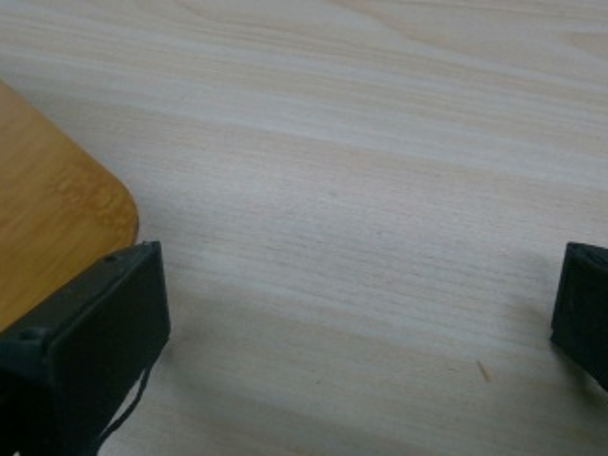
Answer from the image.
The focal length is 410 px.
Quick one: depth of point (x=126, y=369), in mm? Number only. 69
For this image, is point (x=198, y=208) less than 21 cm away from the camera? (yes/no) Yes
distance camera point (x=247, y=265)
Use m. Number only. 0.115
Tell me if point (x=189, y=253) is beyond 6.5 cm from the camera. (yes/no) Yes
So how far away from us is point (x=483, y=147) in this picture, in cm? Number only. 13.0
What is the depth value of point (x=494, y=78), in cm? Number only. 14.4
